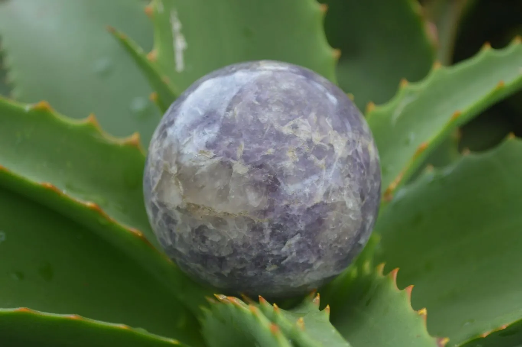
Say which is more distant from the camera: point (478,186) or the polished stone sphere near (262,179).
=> Point (478,186).
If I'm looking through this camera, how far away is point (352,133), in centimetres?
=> About 19.6 centimetres.
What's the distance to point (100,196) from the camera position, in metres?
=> About 0.233 metres.
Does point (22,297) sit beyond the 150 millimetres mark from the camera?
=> Yes.
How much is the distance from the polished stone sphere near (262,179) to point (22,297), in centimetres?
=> About 8.0 centimetres.
